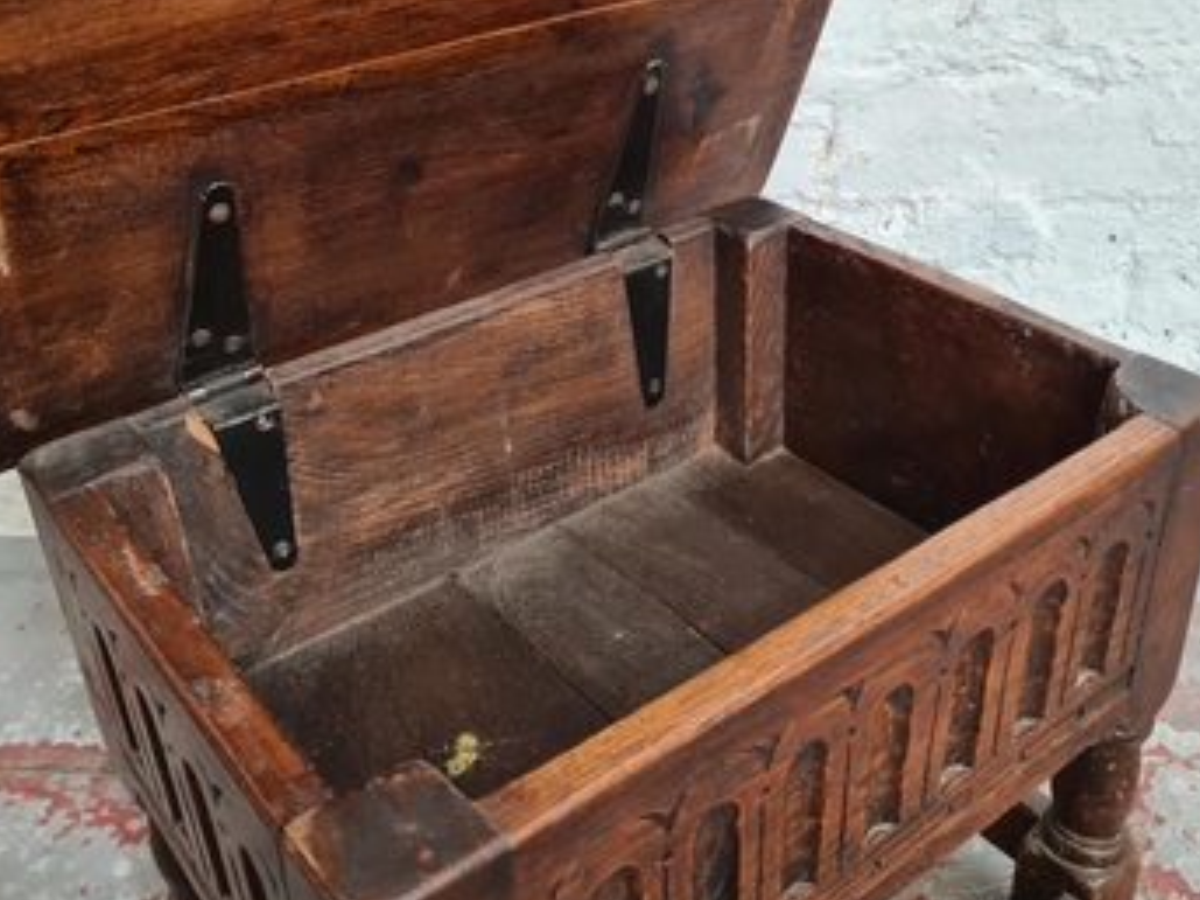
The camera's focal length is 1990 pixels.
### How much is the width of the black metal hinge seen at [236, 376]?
4.1 cm wide.

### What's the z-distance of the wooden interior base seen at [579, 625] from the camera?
Looks like 110.8 cm.

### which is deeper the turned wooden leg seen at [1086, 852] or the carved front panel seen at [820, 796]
I'd go with the turned wooden leg.

